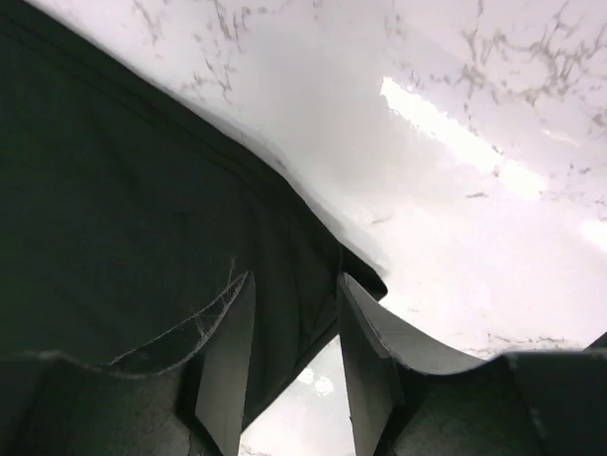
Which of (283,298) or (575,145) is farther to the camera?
(283,298)

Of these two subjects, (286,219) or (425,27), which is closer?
(425,27)

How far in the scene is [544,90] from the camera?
6.27 inches

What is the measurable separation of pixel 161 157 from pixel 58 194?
0.202 ft

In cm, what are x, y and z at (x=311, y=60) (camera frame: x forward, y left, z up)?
(16.3, -0.3, 7.1)

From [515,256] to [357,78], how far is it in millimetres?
114

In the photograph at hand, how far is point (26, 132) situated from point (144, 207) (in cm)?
6.6

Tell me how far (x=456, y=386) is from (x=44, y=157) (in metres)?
0.21

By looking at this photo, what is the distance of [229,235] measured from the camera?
0.20m

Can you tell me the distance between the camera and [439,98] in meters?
0.16

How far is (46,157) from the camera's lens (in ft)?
0.62

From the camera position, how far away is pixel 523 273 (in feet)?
0.63

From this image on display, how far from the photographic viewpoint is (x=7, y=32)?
0.17 m

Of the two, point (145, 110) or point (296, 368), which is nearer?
point (145, 110)

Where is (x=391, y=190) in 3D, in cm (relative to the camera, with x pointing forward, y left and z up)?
(18.2, -4.1, 1.7)

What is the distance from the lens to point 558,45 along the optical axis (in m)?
0.15

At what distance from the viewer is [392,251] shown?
7.65 inches
